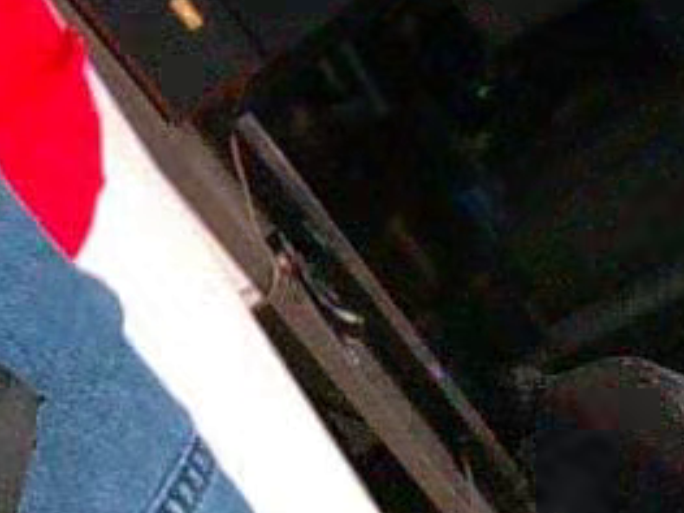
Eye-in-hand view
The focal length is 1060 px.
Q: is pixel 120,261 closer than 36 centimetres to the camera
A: no
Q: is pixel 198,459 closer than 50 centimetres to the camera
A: yes
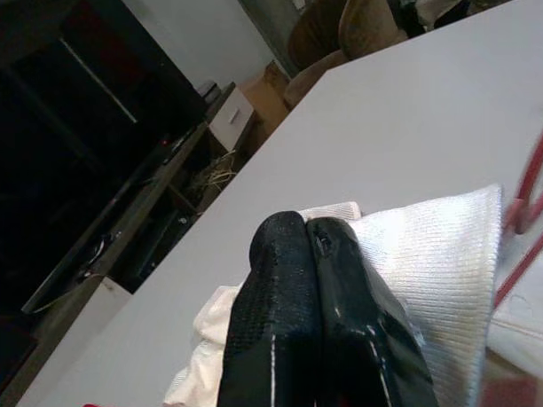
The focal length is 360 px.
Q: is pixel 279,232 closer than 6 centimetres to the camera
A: no
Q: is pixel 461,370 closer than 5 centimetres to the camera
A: no
